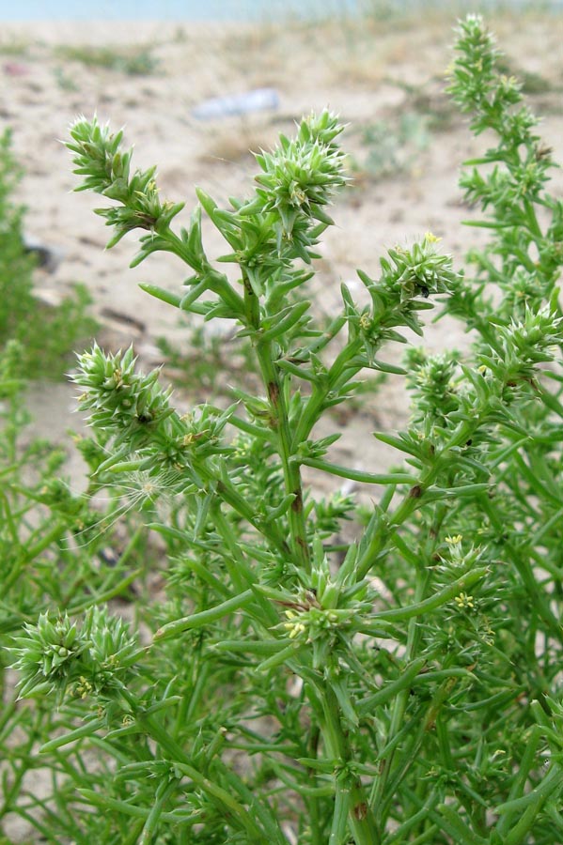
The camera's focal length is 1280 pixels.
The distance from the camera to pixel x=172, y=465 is 3.8 ft.
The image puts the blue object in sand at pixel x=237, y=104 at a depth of 10.1 ft.
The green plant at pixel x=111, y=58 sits 12.4 ft from the camera.
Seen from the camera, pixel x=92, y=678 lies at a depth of 3.8 ft.
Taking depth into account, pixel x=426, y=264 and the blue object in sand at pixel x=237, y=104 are 6.8 ft apart.
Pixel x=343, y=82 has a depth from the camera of 11.4 ft.
